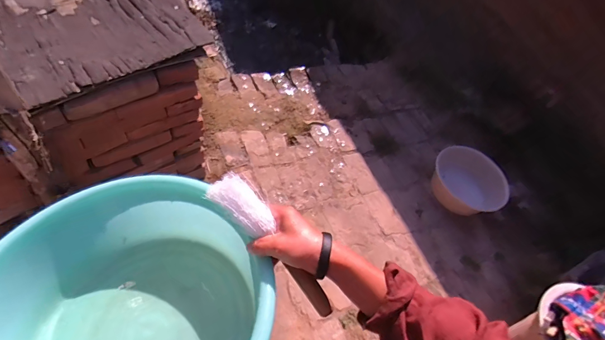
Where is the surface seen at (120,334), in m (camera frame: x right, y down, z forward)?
(-0.272, 0.246, 0.502)

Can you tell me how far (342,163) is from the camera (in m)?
1.66

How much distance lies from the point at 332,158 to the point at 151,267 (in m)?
1.20

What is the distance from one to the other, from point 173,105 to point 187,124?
0.11 metres

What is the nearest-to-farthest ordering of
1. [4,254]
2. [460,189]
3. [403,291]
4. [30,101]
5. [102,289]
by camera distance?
1. [403,291]
2. [4,254]
3. [102,289]
4. [30,101]
5. [460,189]

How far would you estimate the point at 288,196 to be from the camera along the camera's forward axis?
148.5 cm

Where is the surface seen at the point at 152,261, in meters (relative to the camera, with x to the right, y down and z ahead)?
(-0.256, 0.156, 0.572)

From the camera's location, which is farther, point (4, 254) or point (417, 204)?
point (417, 204)

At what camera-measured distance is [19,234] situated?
466 mm

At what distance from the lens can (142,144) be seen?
3.418 feet

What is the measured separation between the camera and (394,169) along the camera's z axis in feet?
5.55

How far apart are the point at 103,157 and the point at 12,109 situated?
387mm

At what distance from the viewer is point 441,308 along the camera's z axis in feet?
1.17

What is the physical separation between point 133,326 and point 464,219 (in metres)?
1.59

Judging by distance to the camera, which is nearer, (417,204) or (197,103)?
(197,103)

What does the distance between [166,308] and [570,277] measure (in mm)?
1521

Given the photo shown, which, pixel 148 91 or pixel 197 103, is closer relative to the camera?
pixel 148 91

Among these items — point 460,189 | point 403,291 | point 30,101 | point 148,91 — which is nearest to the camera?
point 403,291

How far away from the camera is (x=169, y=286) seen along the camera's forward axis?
54.6cm

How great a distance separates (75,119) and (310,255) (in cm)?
75.4

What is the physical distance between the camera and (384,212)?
5.139 feet

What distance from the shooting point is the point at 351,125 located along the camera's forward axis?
1915mm

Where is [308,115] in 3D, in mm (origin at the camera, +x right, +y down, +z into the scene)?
(35, -300, 1829)
